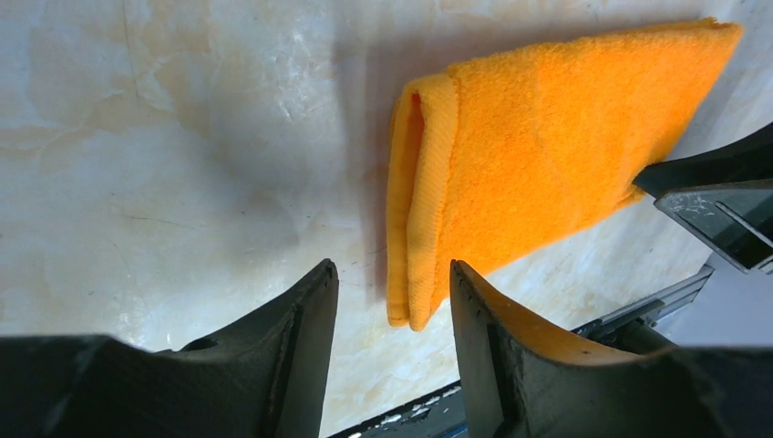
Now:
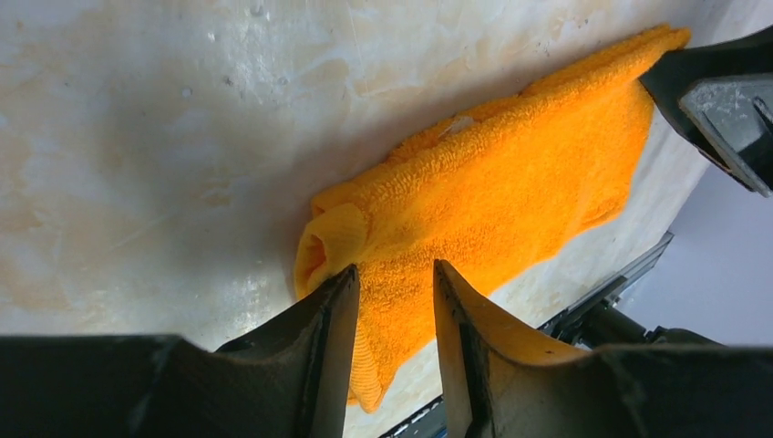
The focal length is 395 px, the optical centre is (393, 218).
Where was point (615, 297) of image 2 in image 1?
[652, 321]
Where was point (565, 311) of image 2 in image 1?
[599, 321]
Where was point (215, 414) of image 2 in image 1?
on the gripper
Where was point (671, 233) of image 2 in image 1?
[711, 266]
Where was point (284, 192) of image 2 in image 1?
[376, 84]
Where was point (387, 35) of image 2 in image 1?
out of view
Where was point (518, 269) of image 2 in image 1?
[559, 233]
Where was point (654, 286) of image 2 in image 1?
[692, 322]
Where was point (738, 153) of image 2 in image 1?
moved
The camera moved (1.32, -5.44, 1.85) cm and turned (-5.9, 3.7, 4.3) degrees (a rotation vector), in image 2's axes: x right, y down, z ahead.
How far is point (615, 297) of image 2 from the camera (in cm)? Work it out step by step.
In image 1: (652, 321)
Lens distortion: small
Corrected for the turn = (652, 321) rotated by (5.9, -3.7, -4.3) degrees = (618, 258)
Disparity in y = 258 - 297 = -39 px
Pixels from centre = 258 - 218 = 40 px
Depth = (focal length · move down - pixels from centre · move ahead) / disparity = (395 · (-5.44) - 40 · 1.85) / (-39) = (-2148.8 - 74) / (-39) = -2222.8 / (-39) = 57.0 cm
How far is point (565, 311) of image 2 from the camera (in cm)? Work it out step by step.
In image 1: (599, 321)
Lens distortion: small
Corrected for the turn = (599, 321) rotated by (5.9, -3.7, -4.3) degrees = (569, 262)
Disparity in y = 262 - 311 = -49 px
Pixels from centre = 262 - 218 = 44 px
Depth = (focal length · move down - pixels from centre · move ahead) / disparity = (395 · (-5.44) - 44 · 1.85) / (-49) = (-2148.8 - 81.4) / (-49) = -2230.2 / (-49) = 45.5 cm
